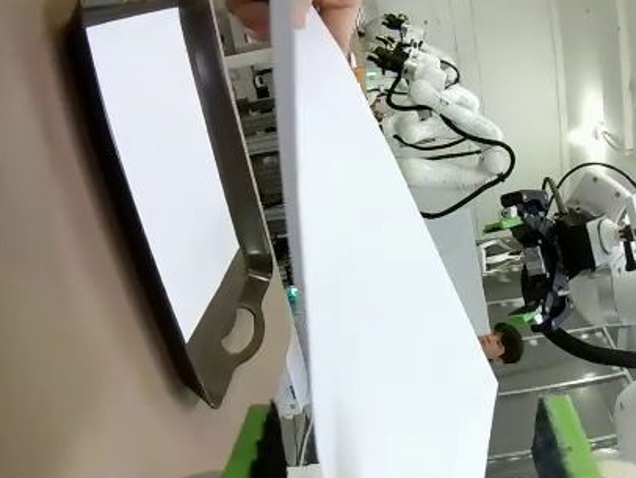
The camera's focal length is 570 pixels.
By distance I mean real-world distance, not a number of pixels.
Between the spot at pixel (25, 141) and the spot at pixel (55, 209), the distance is 2 in.
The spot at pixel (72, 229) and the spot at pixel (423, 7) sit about 191 in from each other.
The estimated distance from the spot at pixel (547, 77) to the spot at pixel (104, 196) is 199 in.
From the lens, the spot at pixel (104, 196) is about 17 in away.
